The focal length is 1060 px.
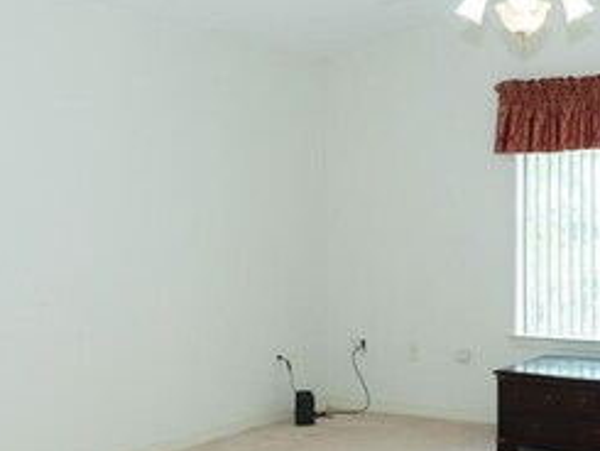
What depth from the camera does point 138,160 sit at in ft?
20.1

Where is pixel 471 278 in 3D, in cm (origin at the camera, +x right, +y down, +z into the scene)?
(115, 35, 702)

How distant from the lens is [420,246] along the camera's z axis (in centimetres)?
725

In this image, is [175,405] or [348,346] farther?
[348,346]

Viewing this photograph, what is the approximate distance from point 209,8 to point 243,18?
0.30 meters

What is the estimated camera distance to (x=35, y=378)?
548 cm

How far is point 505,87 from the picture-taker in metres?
6.75

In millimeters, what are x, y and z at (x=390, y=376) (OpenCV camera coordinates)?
(638, 1060, 7357)

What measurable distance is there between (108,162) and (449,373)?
8.88 ft

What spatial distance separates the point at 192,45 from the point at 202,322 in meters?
1.66

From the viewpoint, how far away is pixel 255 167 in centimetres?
702

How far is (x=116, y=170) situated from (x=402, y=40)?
2.39m

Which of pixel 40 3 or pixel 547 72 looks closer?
pixel 40 3

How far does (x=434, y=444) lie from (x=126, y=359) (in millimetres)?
1882

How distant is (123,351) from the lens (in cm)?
600

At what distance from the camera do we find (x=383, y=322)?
740 cm

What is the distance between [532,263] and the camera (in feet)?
22.3

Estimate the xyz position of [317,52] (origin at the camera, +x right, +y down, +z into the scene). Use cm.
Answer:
(13, -118, 746)

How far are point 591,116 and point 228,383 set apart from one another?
2.81 meters

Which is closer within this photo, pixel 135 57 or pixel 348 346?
pixel 135 57

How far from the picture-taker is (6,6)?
17.6 ft
